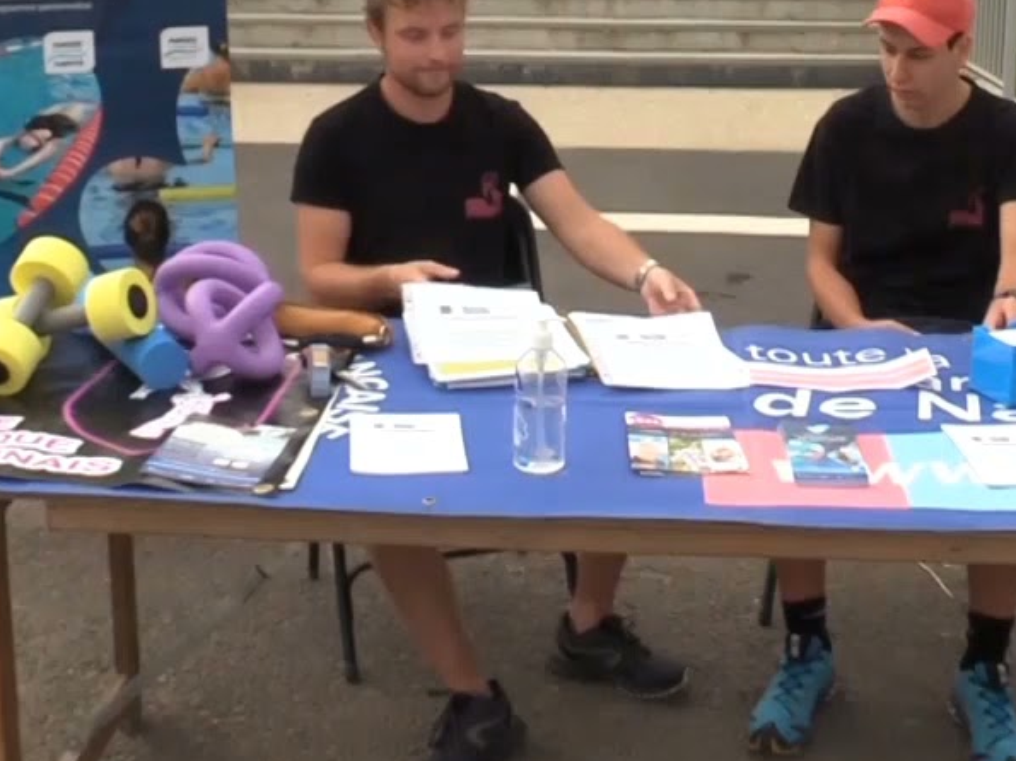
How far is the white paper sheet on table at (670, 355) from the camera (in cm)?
309.2
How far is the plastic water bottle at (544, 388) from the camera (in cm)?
267.4
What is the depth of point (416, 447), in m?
2.621
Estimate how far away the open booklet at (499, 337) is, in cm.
308.6
